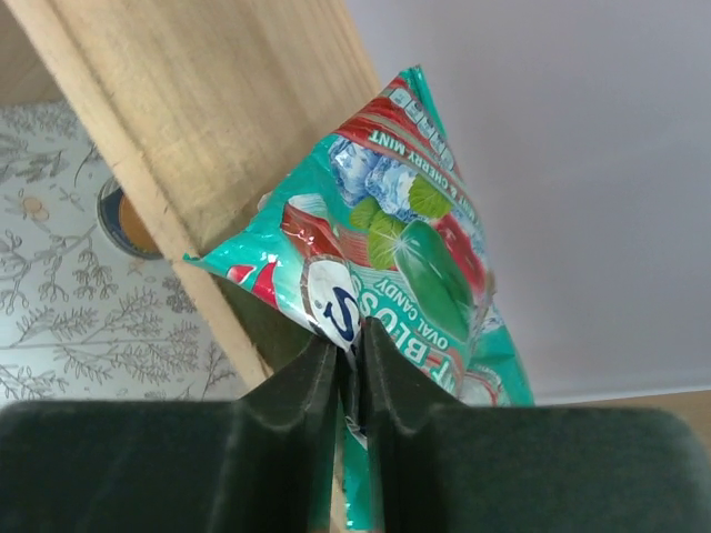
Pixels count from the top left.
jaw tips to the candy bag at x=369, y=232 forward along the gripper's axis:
29 millimeters.
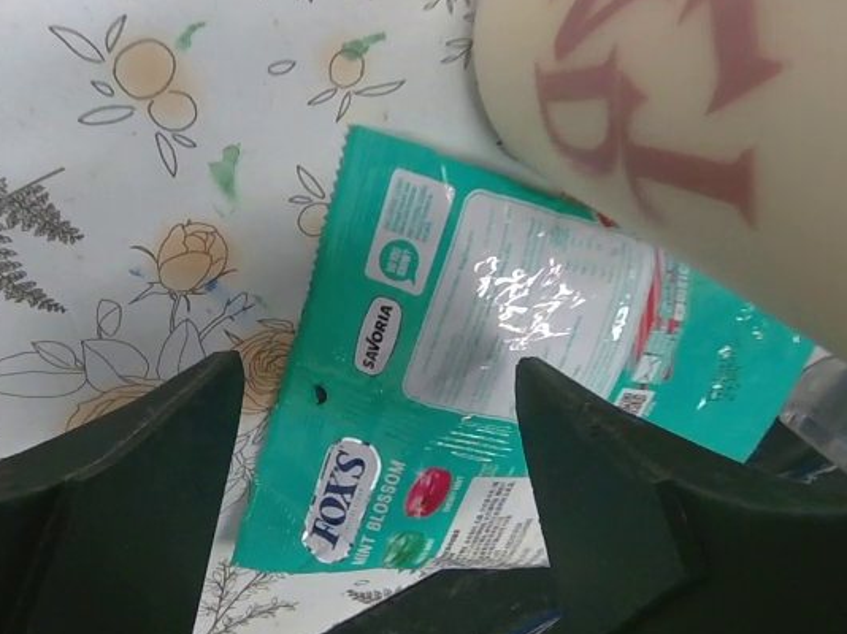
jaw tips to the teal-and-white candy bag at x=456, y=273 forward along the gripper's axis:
21 millimeters.
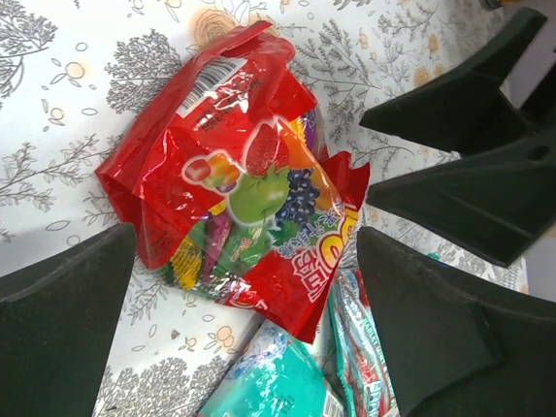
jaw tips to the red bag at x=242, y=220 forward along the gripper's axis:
39 millimeters.
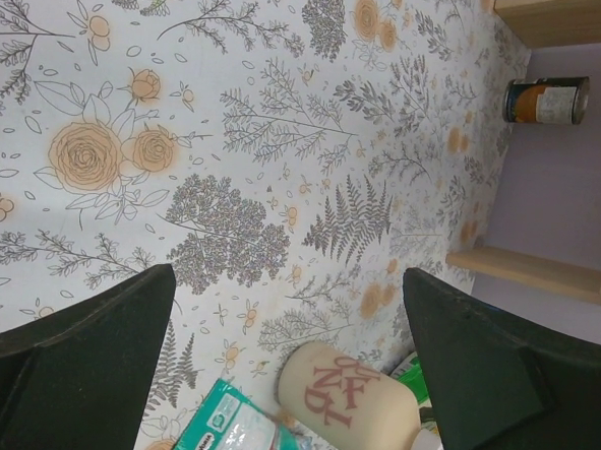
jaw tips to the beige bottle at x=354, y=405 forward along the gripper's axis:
16 millimeters.
